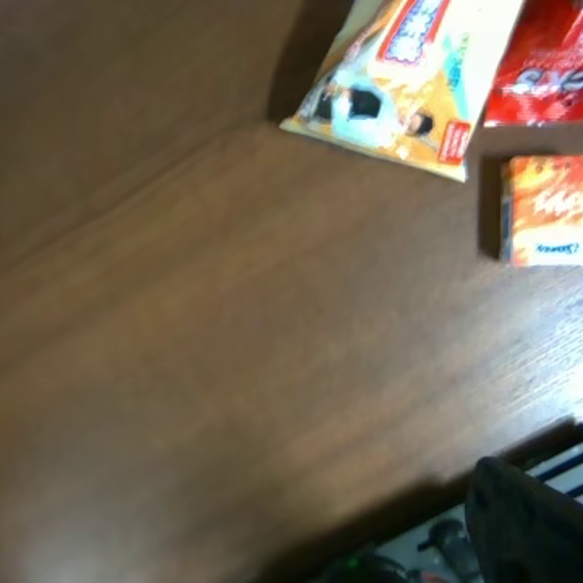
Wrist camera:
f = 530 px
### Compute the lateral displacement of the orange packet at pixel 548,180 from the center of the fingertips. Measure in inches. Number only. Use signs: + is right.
8.9

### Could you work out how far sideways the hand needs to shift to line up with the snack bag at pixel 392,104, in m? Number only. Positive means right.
0.120

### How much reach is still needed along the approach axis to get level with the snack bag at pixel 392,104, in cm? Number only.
30.9

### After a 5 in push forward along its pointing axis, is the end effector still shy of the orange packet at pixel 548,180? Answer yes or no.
yes

